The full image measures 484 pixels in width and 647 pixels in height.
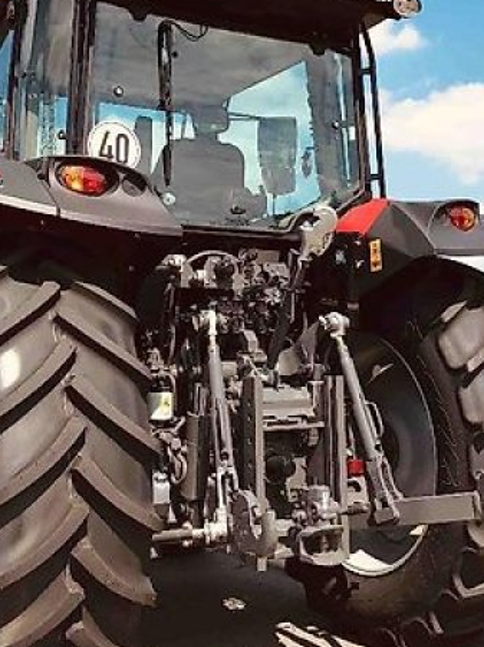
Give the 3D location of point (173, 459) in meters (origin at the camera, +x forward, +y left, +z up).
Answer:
(3.66, 0.26, -0.50)

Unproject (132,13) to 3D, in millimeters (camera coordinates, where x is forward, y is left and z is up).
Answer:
(3960, 442, 1254)

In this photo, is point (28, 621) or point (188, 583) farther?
point (188, 583)

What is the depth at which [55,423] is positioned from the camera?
9.81 feet

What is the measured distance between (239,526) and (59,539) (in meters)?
0.60

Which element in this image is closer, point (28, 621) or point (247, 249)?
point (28, 621)

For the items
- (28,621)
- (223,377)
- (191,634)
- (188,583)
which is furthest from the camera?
(188,583)

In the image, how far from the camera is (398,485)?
424cm

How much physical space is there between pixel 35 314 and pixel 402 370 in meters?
1.79

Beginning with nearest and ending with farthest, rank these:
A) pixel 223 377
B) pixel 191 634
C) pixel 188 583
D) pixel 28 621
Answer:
pixel 28 621
pixel 223 377
pixel 191 634
pixel 188 583

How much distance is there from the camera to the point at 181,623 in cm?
476

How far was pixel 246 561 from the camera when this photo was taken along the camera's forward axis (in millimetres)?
3415

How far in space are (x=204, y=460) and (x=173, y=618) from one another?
1.61 metres

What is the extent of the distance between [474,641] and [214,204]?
2.18 metres

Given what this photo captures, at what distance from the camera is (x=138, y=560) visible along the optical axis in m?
3.07

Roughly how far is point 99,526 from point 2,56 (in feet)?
8.33

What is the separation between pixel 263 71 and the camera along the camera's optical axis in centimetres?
436

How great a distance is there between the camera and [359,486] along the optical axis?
3.78 m

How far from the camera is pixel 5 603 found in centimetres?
289

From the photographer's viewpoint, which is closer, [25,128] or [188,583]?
[25,128]

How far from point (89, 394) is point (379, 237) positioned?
4.86ft

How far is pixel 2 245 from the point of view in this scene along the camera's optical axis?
3242 mm

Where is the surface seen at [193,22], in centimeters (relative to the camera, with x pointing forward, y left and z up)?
(412, 21, 127)
